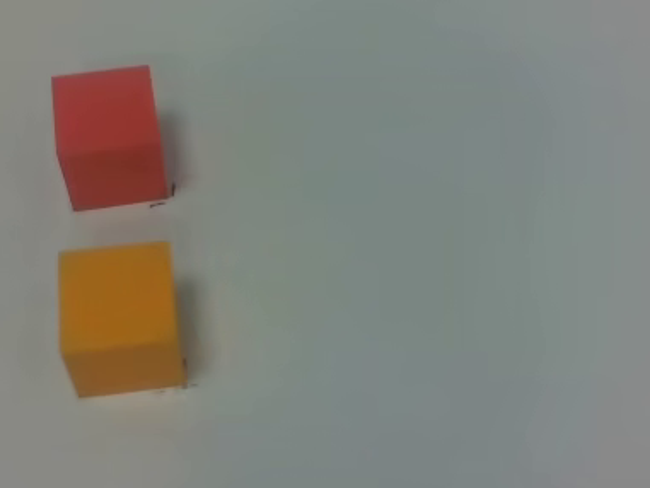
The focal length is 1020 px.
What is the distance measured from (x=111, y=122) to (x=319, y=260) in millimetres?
99

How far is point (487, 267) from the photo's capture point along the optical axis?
411 mm

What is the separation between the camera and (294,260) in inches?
16.21

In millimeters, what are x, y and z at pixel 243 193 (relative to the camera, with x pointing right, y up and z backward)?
(-34, 21, -429)

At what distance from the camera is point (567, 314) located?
400 mm

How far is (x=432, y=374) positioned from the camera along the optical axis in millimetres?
385

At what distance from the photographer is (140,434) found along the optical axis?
0.369 metres

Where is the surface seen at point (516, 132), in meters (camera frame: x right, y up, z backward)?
(0.082, 0.048, -0.449)

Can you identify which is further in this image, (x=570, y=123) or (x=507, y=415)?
(x=570, y=123)

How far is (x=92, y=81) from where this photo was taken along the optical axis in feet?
1.333

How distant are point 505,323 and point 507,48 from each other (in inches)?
5.66

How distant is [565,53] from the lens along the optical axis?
0.475 m

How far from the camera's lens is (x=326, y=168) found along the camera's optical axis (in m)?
0.437

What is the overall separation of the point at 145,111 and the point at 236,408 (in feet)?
0.395

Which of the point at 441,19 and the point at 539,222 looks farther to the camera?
the point at 441,19

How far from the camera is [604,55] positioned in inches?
18.68

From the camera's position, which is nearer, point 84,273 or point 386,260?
point 84,273

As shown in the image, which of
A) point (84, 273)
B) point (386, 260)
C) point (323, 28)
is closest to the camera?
point (84, 273)

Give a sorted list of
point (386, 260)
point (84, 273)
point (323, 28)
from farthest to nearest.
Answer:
1. point (323, 28)
2. point (386, 260)
3. point (84, 273)

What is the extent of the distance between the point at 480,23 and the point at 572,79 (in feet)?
0.169

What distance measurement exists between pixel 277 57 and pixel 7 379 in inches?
7.51

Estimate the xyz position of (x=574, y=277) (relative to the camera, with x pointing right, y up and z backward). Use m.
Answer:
(0.097, -0.013, -0.410)
